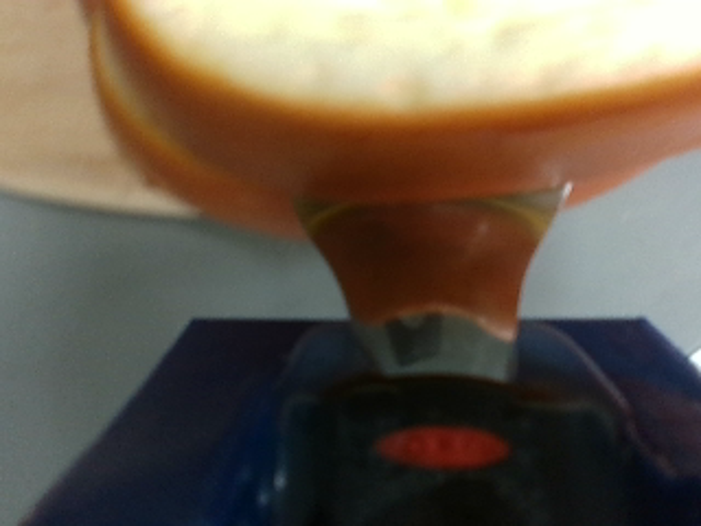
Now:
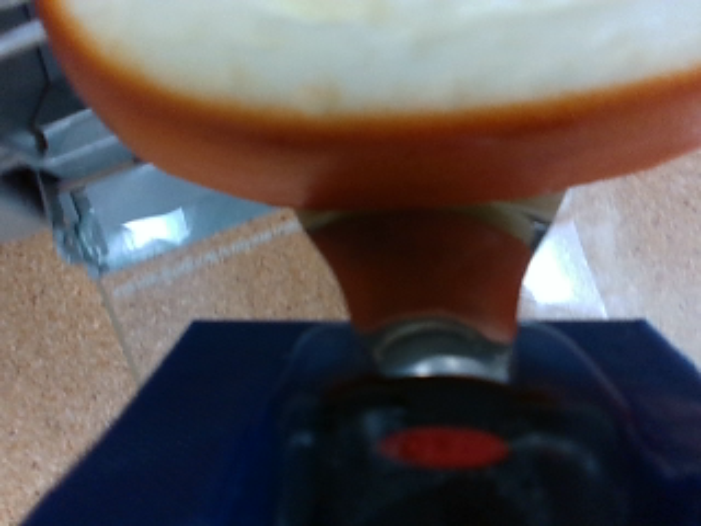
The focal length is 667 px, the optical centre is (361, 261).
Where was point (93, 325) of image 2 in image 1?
out of view
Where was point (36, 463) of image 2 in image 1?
out of view
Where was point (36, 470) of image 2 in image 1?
out of view
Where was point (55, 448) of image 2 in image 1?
out of view
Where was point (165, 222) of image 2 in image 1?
out of view
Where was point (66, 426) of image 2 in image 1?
out of view
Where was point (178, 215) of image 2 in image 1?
out of view
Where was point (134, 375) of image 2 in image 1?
out of view
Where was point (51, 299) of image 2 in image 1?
out of view
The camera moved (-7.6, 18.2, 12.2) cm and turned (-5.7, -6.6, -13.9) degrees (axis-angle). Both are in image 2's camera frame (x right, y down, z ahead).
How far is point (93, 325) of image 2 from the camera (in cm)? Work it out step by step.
In image 1: out of view, so can't triangulate
Depth: about 24.3 cm
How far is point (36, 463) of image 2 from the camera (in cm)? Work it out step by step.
In image 1: out of view, so can't triangulate
Depth: about 24.1 cm
